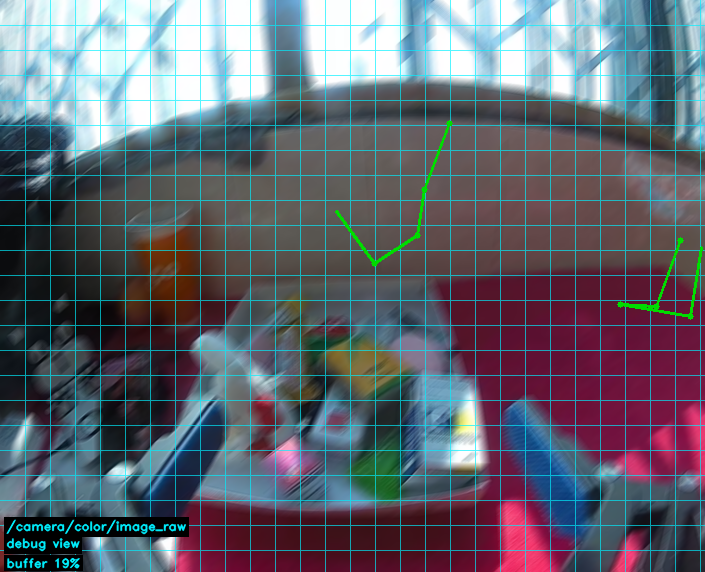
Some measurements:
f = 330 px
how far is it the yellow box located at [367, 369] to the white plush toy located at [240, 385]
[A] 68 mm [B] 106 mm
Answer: B
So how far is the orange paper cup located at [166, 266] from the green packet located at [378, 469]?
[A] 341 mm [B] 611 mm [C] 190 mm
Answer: A
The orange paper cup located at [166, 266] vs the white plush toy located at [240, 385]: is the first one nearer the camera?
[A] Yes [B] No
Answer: B
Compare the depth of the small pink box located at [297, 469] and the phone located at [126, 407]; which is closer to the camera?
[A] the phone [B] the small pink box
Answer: B
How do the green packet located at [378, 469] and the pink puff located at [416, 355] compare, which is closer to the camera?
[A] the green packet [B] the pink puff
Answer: A
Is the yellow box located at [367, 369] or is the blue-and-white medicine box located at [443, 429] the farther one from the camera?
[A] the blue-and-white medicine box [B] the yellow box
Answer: B
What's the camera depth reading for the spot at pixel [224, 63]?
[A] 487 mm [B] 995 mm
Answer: A
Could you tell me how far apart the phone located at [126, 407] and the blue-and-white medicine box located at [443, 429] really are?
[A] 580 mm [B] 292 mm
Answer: B
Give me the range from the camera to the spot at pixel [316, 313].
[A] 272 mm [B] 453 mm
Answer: B
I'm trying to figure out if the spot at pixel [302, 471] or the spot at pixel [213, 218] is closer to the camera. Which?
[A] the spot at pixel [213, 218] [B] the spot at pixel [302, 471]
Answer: B
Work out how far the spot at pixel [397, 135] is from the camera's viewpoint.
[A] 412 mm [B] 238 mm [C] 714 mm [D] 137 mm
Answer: A
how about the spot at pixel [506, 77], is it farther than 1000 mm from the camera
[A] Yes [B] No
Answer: B
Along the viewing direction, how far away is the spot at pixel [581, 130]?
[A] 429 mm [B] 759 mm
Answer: A
